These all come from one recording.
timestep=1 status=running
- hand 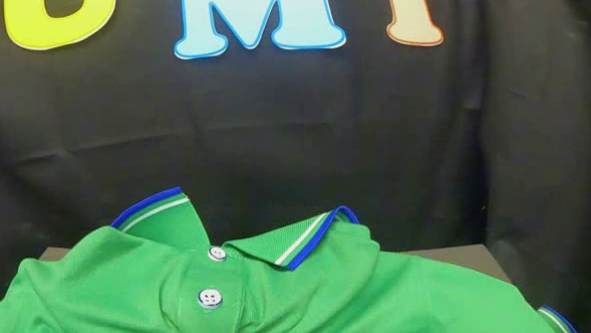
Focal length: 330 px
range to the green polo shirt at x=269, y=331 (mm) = 139
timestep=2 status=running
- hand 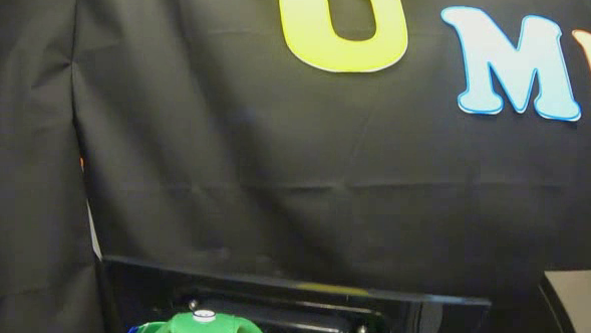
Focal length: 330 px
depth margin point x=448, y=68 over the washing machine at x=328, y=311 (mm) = 443
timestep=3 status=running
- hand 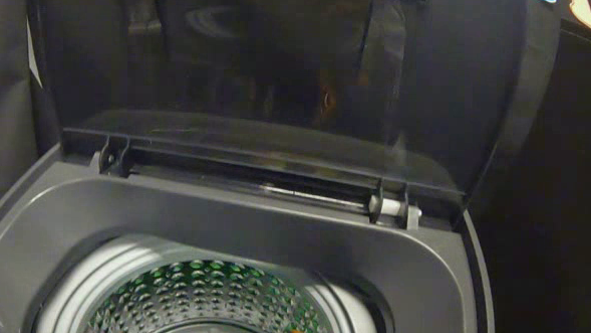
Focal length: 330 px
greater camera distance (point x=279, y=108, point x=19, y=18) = point x=19, y=18
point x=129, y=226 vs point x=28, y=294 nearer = point x=28, y=294
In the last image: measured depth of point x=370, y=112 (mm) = 283
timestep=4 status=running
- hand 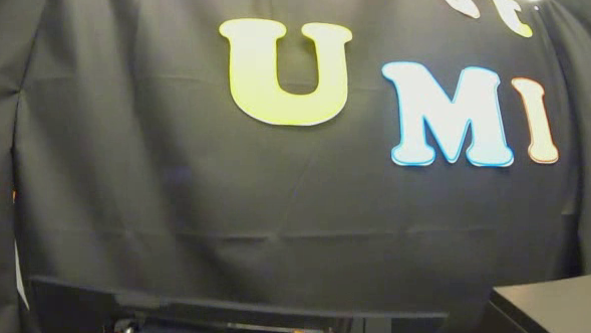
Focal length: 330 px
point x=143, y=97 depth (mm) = 656
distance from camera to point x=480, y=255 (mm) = 756
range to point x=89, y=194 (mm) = 588
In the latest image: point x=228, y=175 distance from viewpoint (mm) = 697
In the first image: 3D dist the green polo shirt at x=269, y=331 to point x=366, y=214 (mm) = 716
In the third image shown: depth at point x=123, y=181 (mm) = 253
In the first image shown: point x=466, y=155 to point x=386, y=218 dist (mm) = 290
